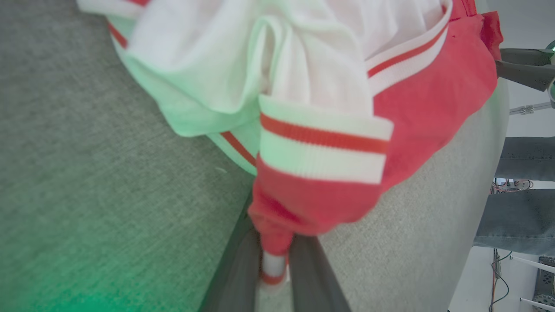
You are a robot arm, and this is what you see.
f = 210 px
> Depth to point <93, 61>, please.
0.063 metres
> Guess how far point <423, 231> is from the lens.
0.171 metres
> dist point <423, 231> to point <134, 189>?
0.201 metres
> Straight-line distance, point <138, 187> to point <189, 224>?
0.020 metres
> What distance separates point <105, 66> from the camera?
0.065 metres
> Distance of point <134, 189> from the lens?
0.066 metres
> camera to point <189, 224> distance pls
0.074 metres
